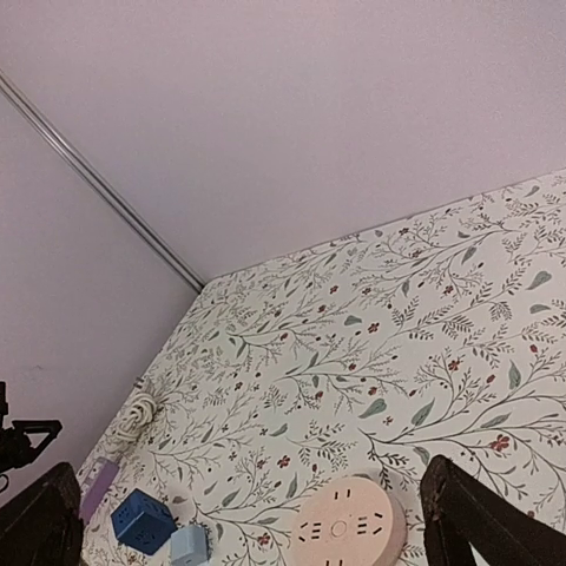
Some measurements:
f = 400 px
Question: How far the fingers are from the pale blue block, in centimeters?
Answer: 38.7 cm

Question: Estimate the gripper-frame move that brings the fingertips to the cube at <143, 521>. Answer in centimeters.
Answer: left by 12.8 cm, then down by 36.7 cm, then forward by 20.5 cm

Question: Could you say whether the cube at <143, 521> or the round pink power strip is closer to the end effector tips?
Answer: the round pink power strip

